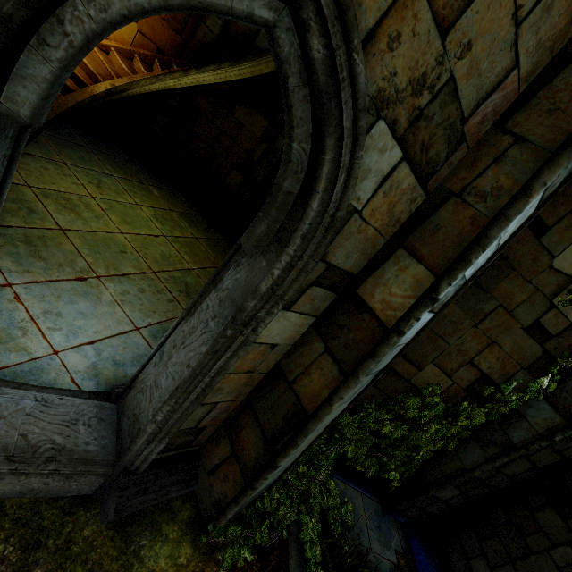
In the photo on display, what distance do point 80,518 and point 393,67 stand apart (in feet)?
14.1

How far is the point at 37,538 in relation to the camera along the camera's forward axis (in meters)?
2.46

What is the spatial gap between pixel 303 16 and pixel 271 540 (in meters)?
4.66

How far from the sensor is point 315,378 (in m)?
2.61

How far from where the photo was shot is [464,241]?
2076mm

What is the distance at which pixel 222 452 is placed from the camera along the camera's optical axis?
3.14 m

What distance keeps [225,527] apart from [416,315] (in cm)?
298

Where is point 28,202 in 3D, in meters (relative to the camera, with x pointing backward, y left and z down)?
(-4.76, 4.29, -1.39)

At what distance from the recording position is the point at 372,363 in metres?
2.26

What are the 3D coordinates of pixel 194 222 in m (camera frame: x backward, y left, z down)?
(-8.59, 2.75, -1.92)

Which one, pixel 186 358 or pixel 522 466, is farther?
pixel 522 466

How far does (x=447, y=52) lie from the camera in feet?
4.98

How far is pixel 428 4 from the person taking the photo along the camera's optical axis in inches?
52.4

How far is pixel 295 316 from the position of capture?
250cm

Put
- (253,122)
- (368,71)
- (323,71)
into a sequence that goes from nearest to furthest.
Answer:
(323,71)
(368,71)
(253,122)

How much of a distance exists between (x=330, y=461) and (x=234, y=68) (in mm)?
8044

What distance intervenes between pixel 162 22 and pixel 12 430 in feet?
32.1

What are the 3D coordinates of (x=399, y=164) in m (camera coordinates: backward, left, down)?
(-1.90, -0.75, -0.80)

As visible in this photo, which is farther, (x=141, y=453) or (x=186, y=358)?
(x=141, y=453)

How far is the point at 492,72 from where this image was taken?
1.76 meters

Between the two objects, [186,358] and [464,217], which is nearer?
[464,217]

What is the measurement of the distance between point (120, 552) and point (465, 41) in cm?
468

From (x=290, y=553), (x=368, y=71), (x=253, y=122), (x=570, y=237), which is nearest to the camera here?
(x=368, y=71)
